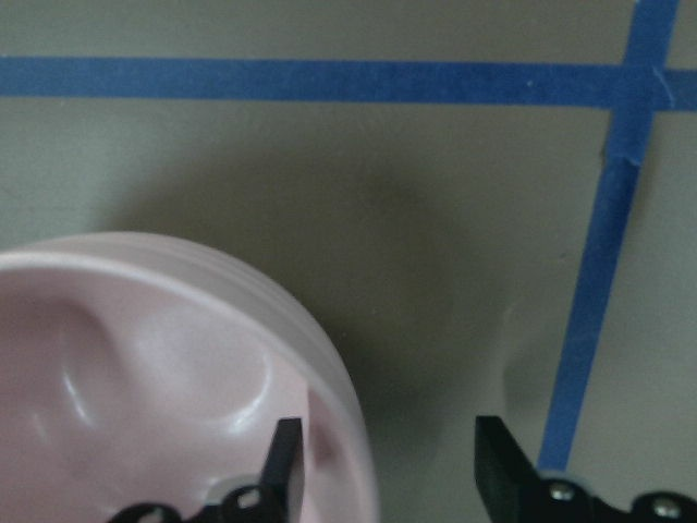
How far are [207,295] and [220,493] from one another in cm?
7.9

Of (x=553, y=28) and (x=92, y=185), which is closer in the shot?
(x=553, y=28)

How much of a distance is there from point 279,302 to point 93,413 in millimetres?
76

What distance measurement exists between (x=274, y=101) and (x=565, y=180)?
81mm

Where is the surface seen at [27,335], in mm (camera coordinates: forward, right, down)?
(150, -96, 21)

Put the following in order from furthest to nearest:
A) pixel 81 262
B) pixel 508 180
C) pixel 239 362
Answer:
pixel 239 362 → pixel 508 180 → pixel 81 262

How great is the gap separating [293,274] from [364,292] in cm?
2.2

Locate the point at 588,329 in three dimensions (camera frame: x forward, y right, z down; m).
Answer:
(0.154, 0.073, 0.020)

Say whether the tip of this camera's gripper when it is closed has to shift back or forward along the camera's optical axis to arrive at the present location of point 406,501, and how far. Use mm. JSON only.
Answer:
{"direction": "forward", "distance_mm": 27}

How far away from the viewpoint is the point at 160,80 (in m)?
0.13

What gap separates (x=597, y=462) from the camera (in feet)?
0.57

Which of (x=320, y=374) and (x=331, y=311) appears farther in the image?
(x=331, y=311)

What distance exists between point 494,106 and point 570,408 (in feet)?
0.33

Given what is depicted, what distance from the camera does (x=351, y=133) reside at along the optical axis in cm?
13.6

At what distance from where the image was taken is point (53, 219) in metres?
0.15

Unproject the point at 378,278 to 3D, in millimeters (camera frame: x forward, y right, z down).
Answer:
(152, 9, 4)

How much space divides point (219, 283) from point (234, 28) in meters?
0.07

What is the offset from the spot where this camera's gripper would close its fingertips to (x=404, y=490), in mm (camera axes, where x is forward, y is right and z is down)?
(25, 8, 26)

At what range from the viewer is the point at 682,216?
139 mm

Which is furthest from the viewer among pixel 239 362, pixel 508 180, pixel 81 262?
pixel 239 362

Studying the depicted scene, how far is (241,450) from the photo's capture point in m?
0.17

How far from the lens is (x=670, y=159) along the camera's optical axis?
0.13 metres

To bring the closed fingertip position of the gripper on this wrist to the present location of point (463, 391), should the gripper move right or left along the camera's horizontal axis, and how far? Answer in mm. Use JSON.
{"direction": "right", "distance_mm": 25}

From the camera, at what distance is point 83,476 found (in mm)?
159

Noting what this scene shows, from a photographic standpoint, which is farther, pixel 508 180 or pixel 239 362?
pixel 239 362

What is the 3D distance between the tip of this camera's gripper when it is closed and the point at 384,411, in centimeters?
1.3

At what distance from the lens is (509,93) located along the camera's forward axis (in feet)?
0.42
